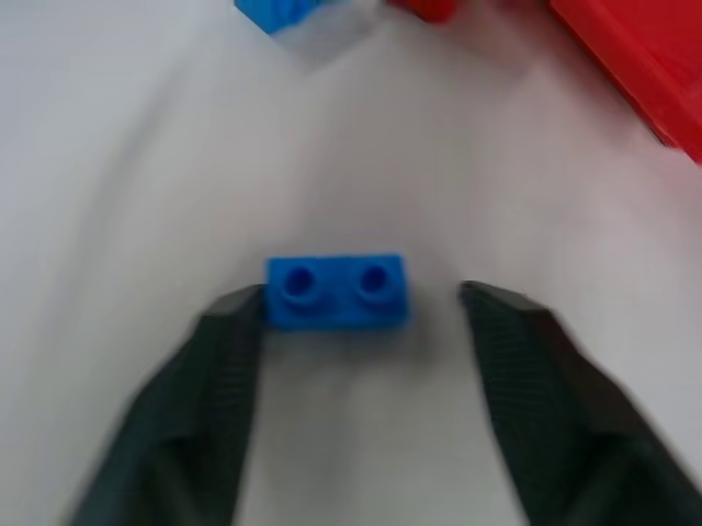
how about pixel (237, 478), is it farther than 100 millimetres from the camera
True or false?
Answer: false
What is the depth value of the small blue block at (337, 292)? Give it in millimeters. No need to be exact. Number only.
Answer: 99
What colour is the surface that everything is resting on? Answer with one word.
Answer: White
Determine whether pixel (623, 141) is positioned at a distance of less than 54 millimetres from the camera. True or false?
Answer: false
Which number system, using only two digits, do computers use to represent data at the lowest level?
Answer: Binary
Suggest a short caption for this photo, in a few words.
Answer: Gripper reaching for a toy brick
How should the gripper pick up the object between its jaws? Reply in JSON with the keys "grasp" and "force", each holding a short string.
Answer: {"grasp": "close the jaws on its two short ends", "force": "gentle but firm"}
